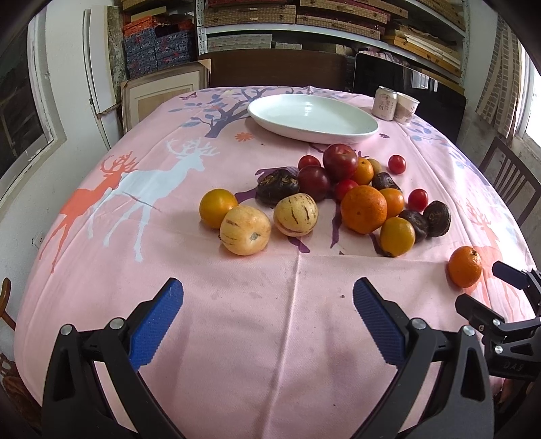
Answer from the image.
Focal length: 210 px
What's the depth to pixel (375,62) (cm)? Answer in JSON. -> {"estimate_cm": 195.7}
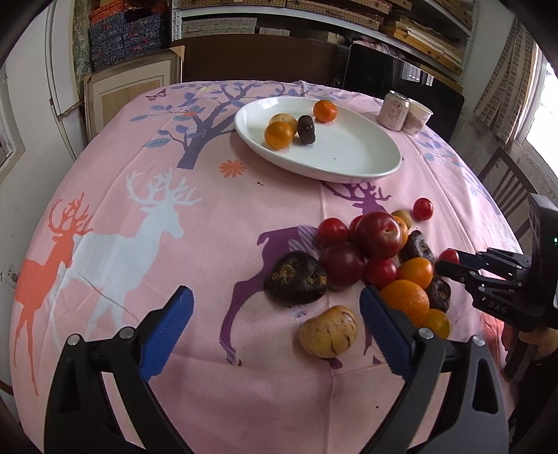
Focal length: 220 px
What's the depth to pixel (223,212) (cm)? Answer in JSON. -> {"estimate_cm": 20.9}
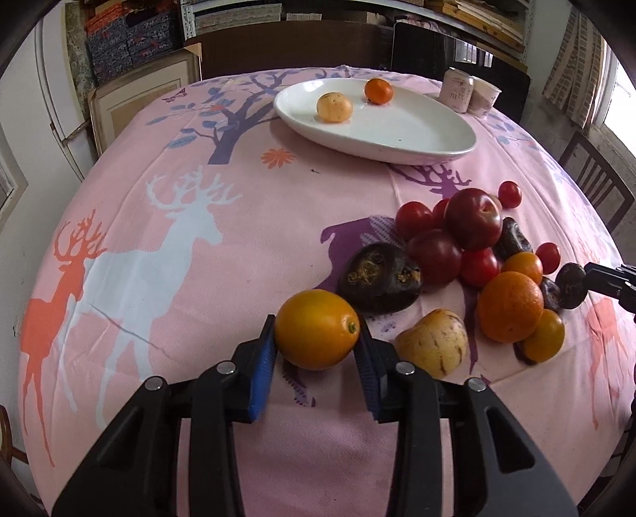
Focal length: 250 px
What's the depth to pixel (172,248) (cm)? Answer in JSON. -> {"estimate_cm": 15.9}
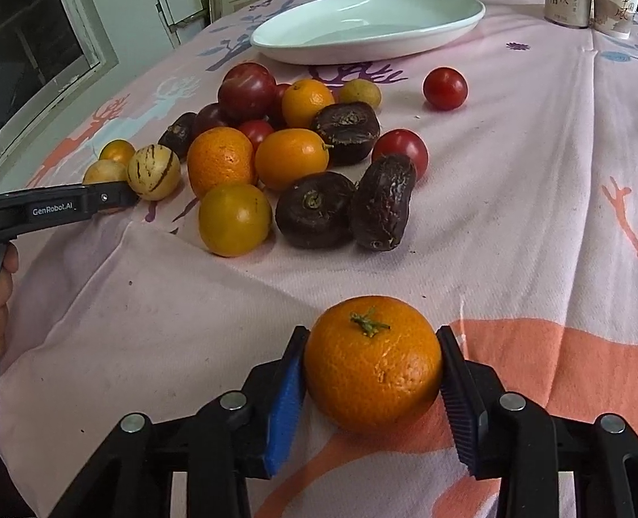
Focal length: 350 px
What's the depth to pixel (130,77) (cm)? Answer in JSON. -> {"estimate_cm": 114.2}
